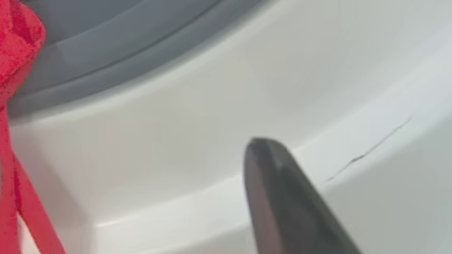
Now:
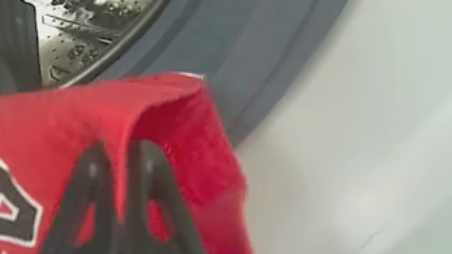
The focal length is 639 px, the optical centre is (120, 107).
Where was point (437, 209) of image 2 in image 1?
out of view
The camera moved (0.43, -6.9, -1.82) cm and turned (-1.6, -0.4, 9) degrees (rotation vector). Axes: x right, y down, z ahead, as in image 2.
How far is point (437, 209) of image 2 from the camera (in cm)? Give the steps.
Same point in image 1: out of view, so can't triangulate
Estimated depth: about 24.8 cm
